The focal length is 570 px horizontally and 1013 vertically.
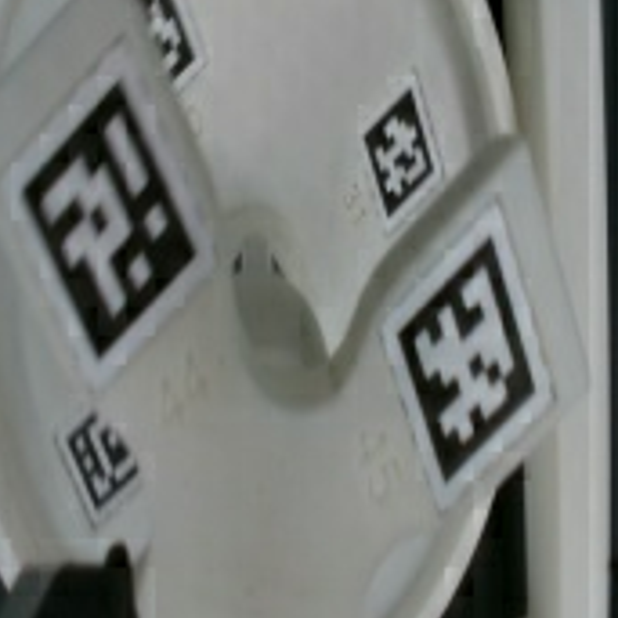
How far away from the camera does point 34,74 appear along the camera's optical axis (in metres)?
0.091

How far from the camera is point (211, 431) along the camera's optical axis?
4.11 inches

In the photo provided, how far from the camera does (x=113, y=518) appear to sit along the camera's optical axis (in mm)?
221

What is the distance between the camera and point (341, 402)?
10.5 cm

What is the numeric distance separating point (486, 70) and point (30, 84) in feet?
0.490

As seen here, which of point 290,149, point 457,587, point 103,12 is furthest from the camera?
point 457,587

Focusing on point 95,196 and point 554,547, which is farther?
point 554,547

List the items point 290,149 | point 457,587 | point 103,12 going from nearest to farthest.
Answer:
point 103,12
point 290,149
point 457,587

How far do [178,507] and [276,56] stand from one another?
118 millimetres

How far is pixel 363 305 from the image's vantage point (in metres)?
0.108

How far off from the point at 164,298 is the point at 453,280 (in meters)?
0.051

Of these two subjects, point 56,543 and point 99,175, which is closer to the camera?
point 99,175

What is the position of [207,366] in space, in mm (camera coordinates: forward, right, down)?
(101, -18, 6)

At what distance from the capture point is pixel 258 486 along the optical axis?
0.108 meters

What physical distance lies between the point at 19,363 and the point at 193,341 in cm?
13.5

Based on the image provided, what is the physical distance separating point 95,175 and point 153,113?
1.1 centimetres

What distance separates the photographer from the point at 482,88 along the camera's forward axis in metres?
0.199

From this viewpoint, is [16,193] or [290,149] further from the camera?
[290,149]

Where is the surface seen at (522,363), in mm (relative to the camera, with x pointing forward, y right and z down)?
(105, 40, 6)

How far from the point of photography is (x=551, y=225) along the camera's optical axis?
193mm

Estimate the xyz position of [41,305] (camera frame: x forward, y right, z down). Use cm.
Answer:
(9.6, -4.4, 0.0)

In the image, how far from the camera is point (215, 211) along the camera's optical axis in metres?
0.097
